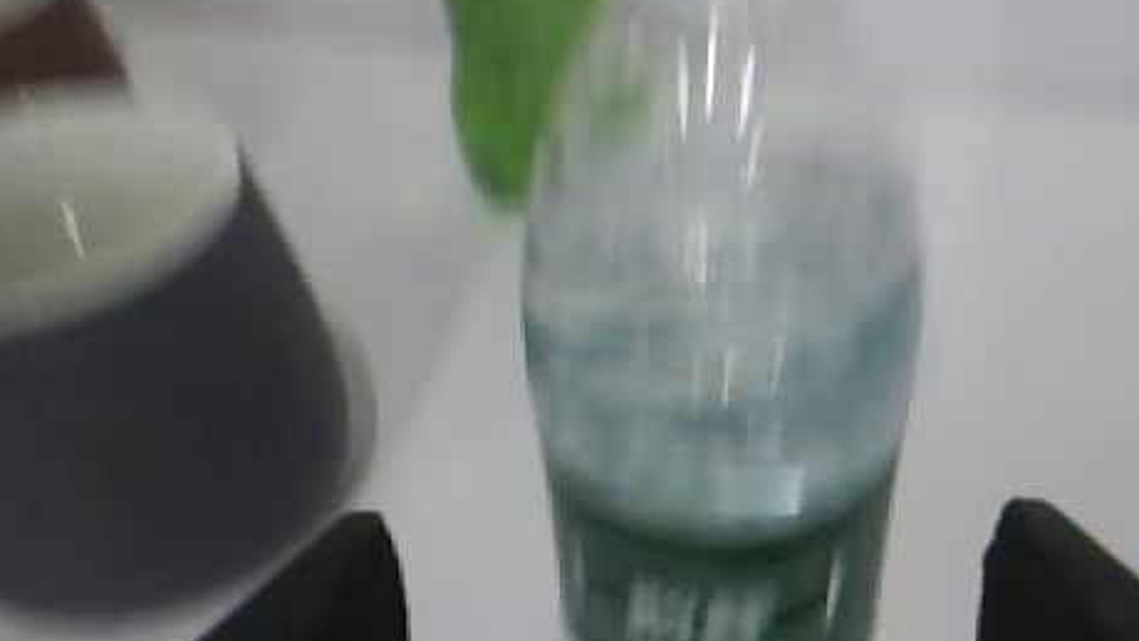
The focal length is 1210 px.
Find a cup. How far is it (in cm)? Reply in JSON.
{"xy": [132, 414], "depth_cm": 20.5}
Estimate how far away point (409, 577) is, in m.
0.25
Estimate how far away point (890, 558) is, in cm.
24.9
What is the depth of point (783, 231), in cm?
14.7
